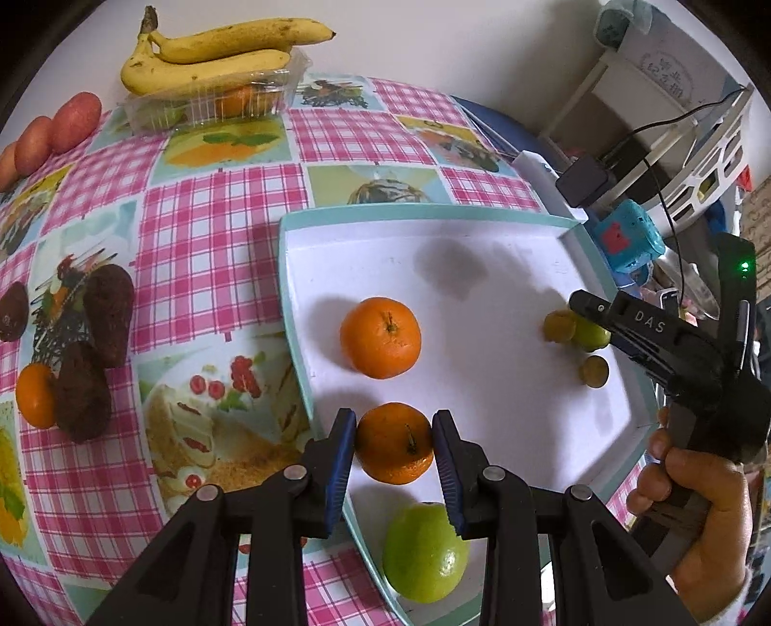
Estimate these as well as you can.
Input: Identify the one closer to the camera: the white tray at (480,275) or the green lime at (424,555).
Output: the green lime
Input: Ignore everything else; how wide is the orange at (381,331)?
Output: roughly 3.6 centimetres
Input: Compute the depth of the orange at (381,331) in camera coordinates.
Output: roughly 12.6 centimetres
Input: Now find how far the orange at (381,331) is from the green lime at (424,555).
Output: roughly 9.7 centimetres
